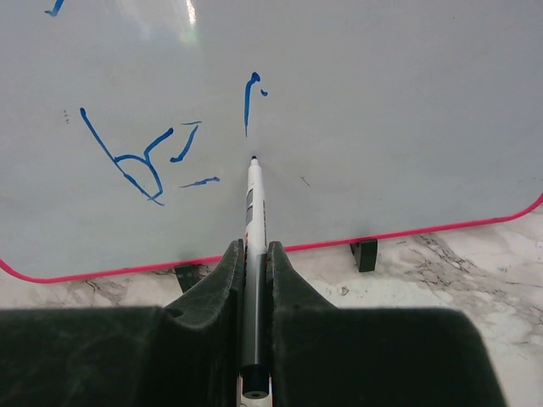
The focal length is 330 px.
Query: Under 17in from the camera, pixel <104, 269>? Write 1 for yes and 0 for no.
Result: 1
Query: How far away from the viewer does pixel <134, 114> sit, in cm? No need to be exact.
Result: ~18cm
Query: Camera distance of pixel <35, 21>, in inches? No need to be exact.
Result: ~6in
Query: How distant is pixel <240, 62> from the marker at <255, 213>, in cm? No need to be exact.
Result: ~7cm
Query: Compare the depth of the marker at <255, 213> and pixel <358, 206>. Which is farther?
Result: Pixel <358, 206>
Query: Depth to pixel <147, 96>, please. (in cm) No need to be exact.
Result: ~17cm
